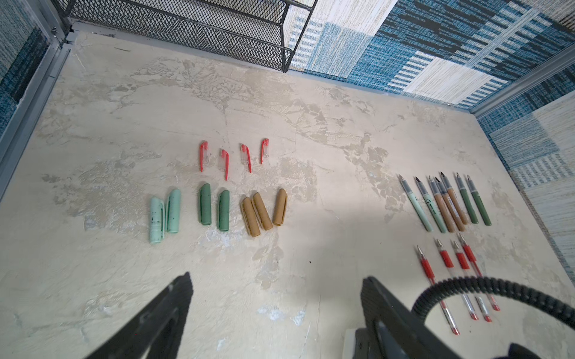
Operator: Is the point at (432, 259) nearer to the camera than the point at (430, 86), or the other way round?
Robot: point at (432, 259)
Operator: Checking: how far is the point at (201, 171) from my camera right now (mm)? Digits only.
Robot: 323
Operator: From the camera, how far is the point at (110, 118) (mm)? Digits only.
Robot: 315
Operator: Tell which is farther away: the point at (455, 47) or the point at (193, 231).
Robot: point at (455, 47)
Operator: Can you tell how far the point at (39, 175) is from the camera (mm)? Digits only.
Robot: 258
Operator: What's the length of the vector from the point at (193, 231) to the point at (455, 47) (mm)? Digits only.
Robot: 743
